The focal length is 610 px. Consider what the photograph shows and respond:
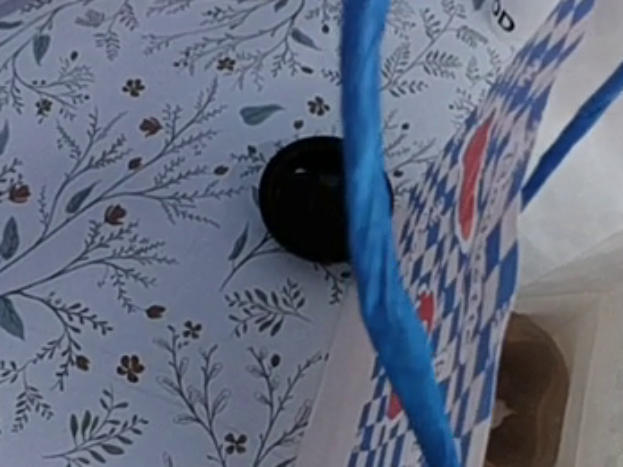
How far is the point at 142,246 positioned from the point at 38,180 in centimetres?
9.5

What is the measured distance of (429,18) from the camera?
1.721 ft

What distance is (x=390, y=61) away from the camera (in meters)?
0.494

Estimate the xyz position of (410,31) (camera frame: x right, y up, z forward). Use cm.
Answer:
(8.4, 17.8, 51.4)

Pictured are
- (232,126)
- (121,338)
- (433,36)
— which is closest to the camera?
(121,338)

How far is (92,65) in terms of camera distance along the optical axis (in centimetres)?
45.3

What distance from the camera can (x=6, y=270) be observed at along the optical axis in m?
0.375

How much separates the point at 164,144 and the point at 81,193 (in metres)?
0.068

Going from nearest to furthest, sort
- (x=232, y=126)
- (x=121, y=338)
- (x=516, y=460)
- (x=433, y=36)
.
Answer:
(x=516, y=460), (x=121, y=338), (x=232, y=126), (x=433, y=36)

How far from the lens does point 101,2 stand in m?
0.482

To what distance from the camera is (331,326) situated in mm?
392

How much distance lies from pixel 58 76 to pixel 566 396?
43.0 cm

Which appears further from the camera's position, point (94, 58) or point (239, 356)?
point (94, 58)

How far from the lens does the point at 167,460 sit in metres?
0.341

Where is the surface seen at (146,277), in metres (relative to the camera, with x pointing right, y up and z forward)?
(-0.107, -0.027, 0.388)

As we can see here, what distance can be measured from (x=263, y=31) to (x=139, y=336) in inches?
10.51

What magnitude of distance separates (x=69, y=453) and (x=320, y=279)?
19.6 centimetres

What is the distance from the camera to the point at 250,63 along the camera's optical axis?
47.2cm

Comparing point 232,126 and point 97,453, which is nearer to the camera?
point 97,453

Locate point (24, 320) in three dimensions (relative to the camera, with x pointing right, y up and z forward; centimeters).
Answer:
(-18.6, -5.3, 36.4)

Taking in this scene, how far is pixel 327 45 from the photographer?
490 millimetres

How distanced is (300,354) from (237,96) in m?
0.202

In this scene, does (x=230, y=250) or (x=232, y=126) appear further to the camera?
(x=232, y=126)
